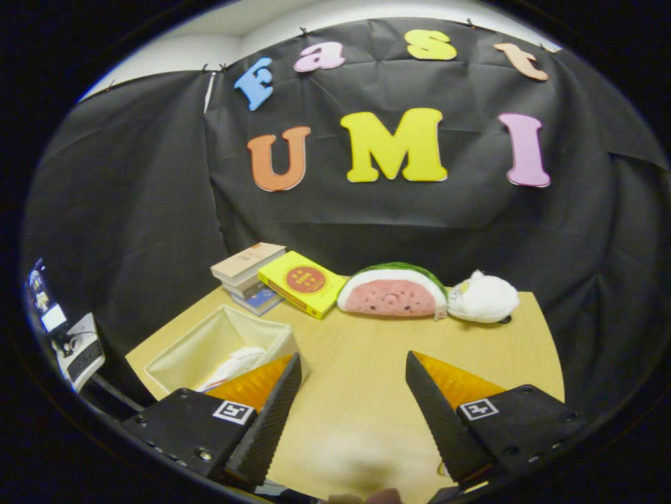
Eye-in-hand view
depth check: the surface at column 478, row 309 vs the storage box near column 183, row 357, which is farther the surface at column 478, row 309
is the surface at column 319, row 282 more distant from the lens than the surface at column 292, row 182
True or false? false
Range to the surface at column 365, row 415? No need to be exact. Don't use digits. twenty-nine centimetres
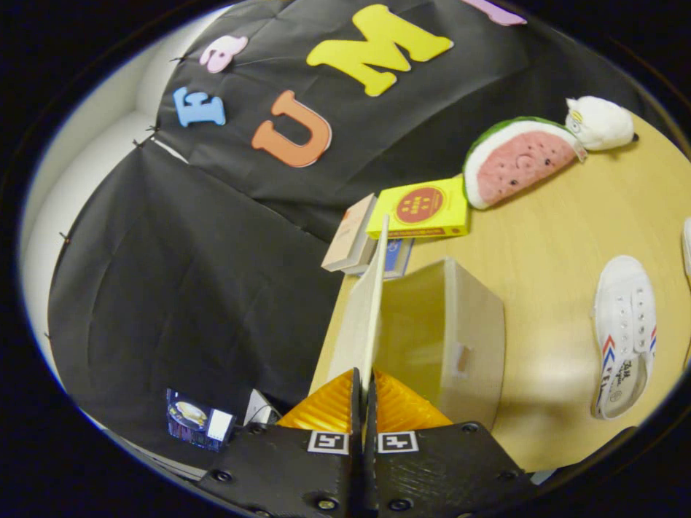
depth check: the surface at column 498, row 199 vs the tabletop near column 554, row 216, which is farther the surface at column 498, row 199
is the surface at column 273, row 326 more distant from the lens than the surface at column 538, row 241
True or false? true
Range to the surface at column 504, row 240? No need to be exact. Don't use digits. thirty-eight centimetres
